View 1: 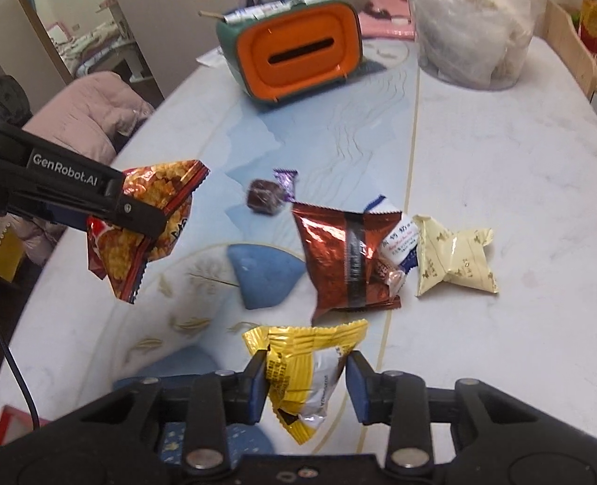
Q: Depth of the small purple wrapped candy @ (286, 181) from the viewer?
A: approximately 40.2 centimeters
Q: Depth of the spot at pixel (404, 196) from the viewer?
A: approximately 36.1 centimeters
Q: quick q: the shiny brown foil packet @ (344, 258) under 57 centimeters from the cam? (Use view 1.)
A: yes
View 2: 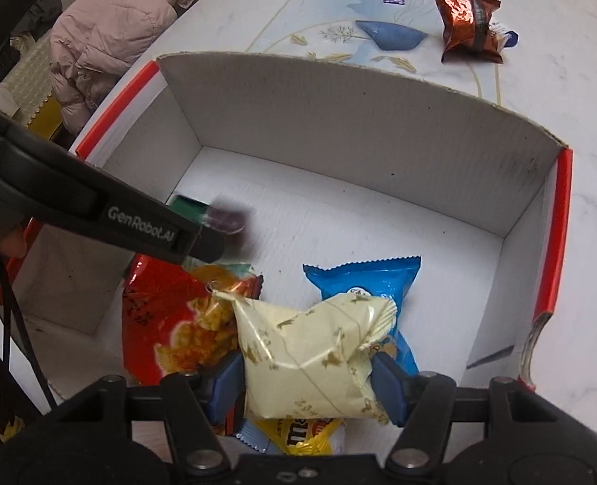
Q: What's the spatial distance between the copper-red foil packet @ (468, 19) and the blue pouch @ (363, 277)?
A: approximately 30.5 centimeters
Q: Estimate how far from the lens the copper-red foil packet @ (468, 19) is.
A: approximately 27.8 centimeters
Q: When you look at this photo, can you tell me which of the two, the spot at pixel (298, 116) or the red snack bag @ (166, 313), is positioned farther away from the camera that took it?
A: the spot at pixel (298, 116)
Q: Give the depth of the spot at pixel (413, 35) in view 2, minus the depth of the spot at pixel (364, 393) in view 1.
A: 25.6 centimeters
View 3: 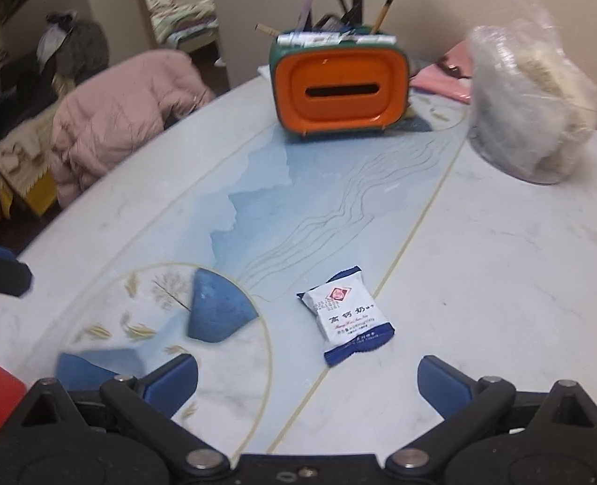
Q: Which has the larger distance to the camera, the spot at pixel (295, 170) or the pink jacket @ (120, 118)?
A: the pink jacket @ (120, 118)
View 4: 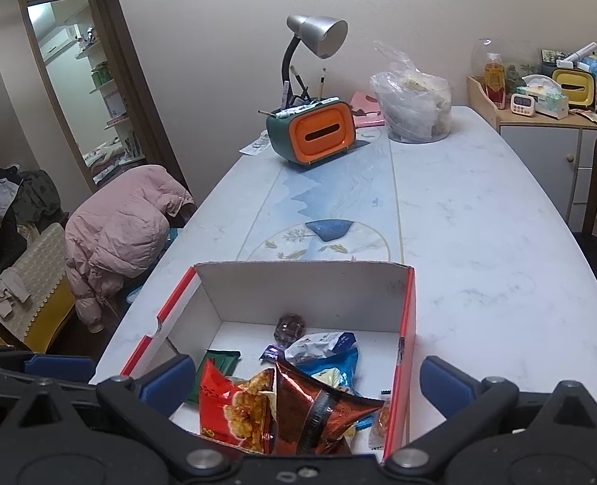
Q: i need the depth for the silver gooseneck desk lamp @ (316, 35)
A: approximately 86.5 centimeters
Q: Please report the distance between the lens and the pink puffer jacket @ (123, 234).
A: approximately 109.8 centimeters
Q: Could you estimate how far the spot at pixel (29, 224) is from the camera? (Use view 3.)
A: approximately 157.4 centimeters
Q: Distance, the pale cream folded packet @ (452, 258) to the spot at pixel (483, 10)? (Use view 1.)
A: approximately 38.7 centimeters
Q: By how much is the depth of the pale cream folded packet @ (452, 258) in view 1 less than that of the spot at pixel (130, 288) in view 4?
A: 92.5 centimeters
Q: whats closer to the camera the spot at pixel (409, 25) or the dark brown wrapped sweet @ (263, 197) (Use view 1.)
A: the dark brown wrapped sweet @ (263, 197)
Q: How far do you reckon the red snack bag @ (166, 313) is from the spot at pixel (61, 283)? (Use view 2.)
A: approximately 11.6 centimeters
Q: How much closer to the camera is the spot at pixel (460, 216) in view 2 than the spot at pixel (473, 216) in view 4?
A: 32.7 centimeters
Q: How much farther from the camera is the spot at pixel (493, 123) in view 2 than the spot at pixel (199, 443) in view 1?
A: 9.6 centimeters
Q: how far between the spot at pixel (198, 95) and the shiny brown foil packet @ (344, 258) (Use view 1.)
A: approximately 50.2 centimeters
